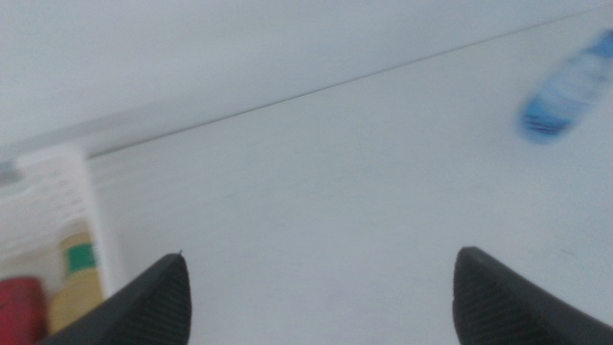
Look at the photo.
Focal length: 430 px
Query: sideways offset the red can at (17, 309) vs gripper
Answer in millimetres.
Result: 260 left
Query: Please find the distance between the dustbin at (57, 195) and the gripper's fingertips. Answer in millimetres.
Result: 392
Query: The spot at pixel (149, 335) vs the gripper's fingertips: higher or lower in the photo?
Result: Lower
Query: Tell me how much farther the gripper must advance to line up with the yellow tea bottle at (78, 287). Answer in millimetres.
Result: 243
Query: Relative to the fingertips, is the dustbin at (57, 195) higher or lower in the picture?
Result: Higher
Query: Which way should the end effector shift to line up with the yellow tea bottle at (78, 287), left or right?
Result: left
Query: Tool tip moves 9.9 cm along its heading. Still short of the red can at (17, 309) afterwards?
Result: Yep
